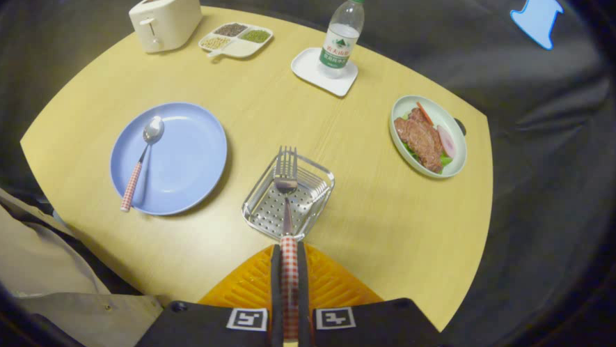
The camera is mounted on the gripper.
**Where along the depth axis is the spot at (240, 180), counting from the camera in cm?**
Close to 34.8 centimetres.

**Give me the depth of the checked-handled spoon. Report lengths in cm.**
The checked-handled spoon sits about 30.0 centimetres away.

